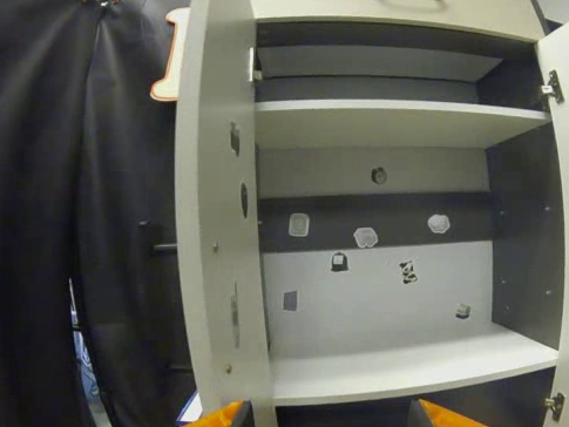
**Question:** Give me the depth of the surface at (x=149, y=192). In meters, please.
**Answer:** It's roughly 0.757 meters from the lens.

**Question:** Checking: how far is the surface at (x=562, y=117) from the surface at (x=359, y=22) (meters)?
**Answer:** Roughly 0.354 meters in a straight line.

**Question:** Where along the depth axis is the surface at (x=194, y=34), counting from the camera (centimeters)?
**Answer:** It's about 21.0 centimeters away.

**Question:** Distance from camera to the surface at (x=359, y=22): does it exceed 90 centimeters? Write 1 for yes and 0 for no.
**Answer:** 0

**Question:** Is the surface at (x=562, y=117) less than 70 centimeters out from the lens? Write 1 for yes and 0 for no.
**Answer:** 1

